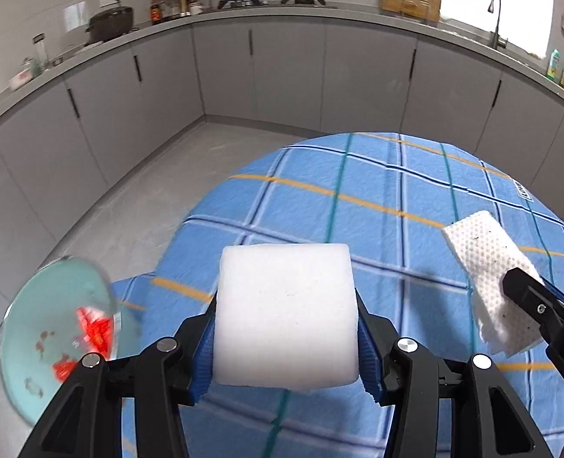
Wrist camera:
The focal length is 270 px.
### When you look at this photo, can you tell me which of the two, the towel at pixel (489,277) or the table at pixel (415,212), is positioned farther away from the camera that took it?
The table

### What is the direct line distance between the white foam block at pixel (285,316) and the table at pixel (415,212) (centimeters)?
Roughly 25.5 cm

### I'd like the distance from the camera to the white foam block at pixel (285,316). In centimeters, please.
Roughly 8.9 cm

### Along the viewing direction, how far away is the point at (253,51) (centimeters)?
Roughly 120.9 cm

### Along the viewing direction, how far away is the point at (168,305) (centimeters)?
Roughly 20.7 cm

